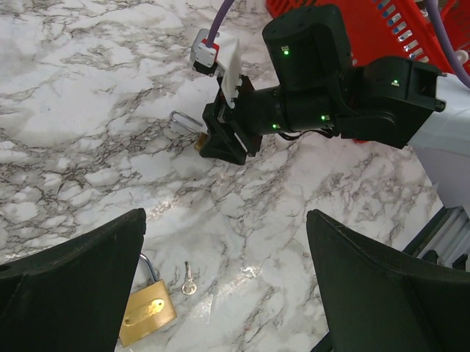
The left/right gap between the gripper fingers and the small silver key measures 56 millimetres left.
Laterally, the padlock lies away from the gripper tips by 95 millimetres left.
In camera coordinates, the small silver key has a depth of 383 millimetres.
